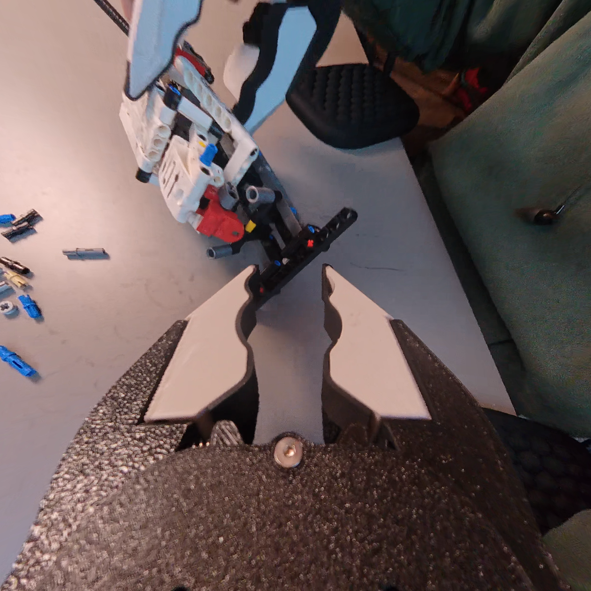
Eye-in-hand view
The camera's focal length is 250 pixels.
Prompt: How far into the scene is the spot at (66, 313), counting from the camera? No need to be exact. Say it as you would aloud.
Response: sixteen centimetres

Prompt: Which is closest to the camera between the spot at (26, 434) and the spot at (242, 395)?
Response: the spot at (242, 395)

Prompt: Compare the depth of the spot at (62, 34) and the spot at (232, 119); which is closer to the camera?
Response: the spot at (232, 119)

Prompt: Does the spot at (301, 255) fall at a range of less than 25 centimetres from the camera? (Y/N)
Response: Y

